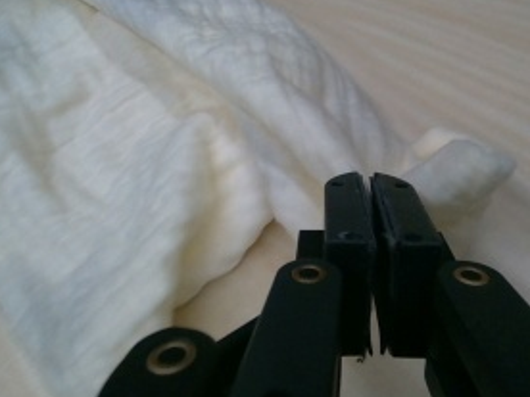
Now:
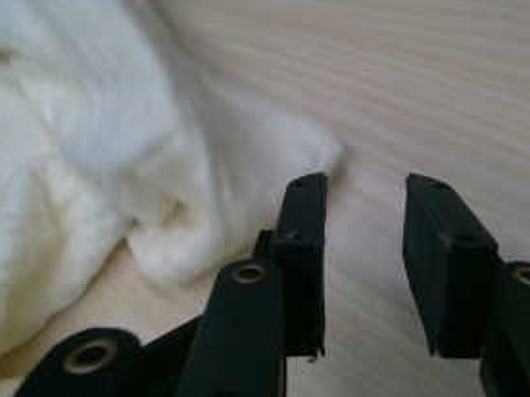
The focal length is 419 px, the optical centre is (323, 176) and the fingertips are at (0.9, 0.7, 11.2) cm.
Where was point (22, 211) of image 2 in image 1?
[190, 171]
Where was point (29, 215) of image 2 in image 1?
[196, 176]
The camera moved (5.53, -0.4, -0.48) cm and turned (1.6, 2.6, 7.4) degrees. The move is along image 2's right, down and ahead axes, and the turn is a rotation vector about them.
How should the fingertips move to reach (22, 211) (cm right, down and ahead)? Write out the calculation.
In image 1: (190, 171)
Lens distortion: small
Without the rotation = (190, 171) rotated by (-1.6, -2.6, -7.4) degrees = (170, 201)
Disparity in x = 170 - 22 = 148 px
Pixels from centre = 170 - 323 = -153 px
Depth = (focal length · move right - pixels from centre · move ahead) / disparity = (419 · 5.53 - (-153) · (-0.48)) / 148 = (2317.07 - 73.44) / 148 = 2243.63 / 148 = 15.2 cm
Right of the camera ≈ -11.1 cm
Down from the camera ≈ 1.3 cm
Offset = (right, down, depth) - fingertips = (-11.1, 1.3, 15.2) - (0.9, 0.7, 11.2) = (-12.0, 0.6, 4.0) cm
Would the fingertips close on that exact spot? no
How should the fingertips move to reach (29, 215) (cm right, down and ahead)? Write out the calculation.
In image 1: (196, 176)
Lens distortion: small
Without the rotation = (196, 176) rotated by (-1.6, -2.6, -7.4) degrees = (177, 206)
Disparity in x = 177 - 29 = 148 px
Pixels from centre = 177 - 323 = -146 px
Depth = (focal length · move right - pixels from centre · move ahead) / disparity = (419 · 5.53 - (-146) · (-0.48)) / 148 = (2317.07 - 70.08) / 148 = 2246.99 / 148 = 15.2 cm
Right of the camera ≈ -10.8 cm
Down from the camera ≈ 1.5 cm
Offset = (right, down, depth) - fingertips = (-10.8, 1.5, 15.2) - (0.9, 0.7, 11.2) = (-11.7, 0.8, 4.0) cm
Would the fingertips close on that exact spot? no
